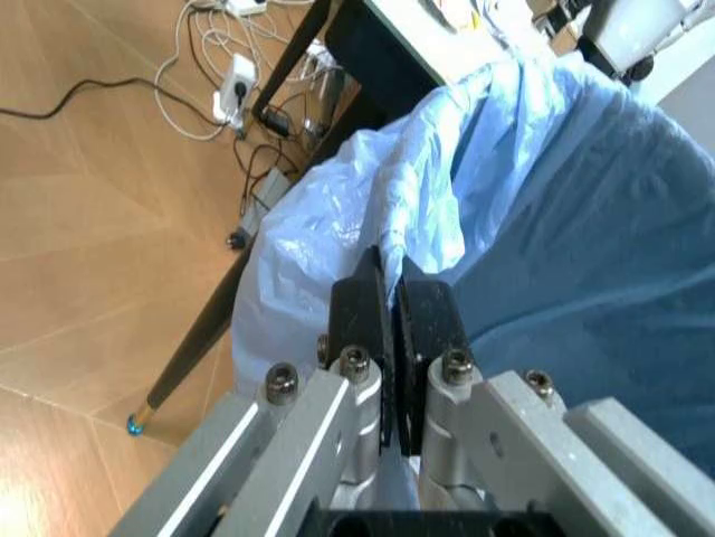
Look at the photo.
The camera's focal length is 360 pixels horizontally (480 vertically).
1. Roughly how far is the spot at (x=566, y=217) from the spot at (x=239, y=78) in the actual scene? I need it in centimetres.
109.7
2. Roughly how far is the spot at (x=661, y=149) from the spot at (x=86, y=423) in the actual scene? I need it in centimetres.
85.7
3. Roughly how far is the spot at (x=193, y=138) from the spot at (x=400, y=228) in the actual scene? I need it in centimetres.
112.1
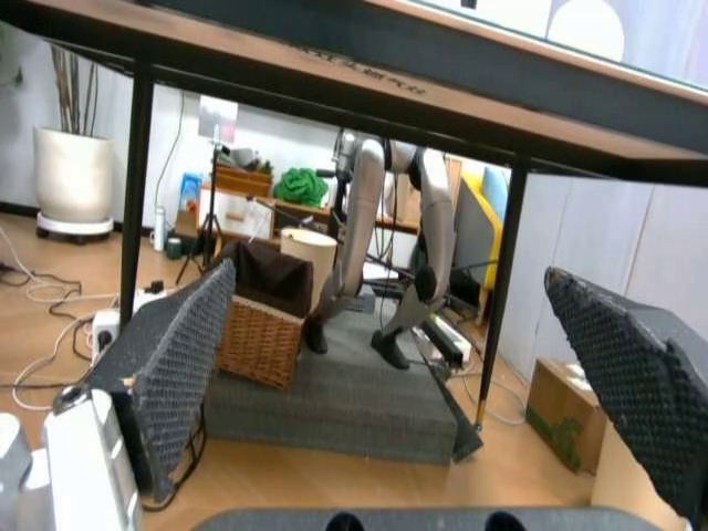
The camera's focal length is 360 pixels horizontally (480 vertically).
4. Roughly how far is the spot at (x=393, y=290) from the spot at (x=230, y=176) in the actual scene? I need it in centimetres.
117.1
5. Roughly how far is the spot at (x=166, y=447) from the spot at (x=50, y=124) in the actual scene? I need it in centimetres.
313.2
6. Roughly how far is the spot at (x=148, y=43) from the spot at (x=239, y=361) in the actual scene? I need it in centimetres.
67.1
